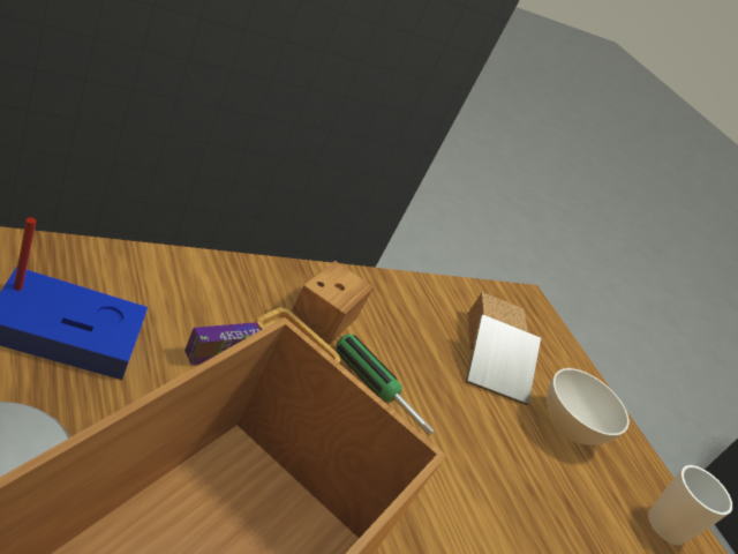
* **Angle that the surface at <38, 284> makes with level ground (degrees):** 0
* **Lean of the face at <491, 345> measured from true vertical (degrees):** 59
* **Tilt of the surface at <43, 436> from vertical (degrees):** 90
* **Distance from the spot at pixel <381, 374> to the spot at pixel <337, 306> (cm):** 7.3
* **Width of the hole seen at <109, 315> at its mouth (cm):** 2.0
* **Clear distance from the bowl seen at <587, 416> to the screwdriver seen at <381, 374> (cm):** 13.7
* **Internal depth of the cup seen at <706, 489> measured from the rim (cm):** 5.6
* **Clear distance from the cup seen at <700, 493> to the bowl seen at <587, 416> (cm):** 5.8
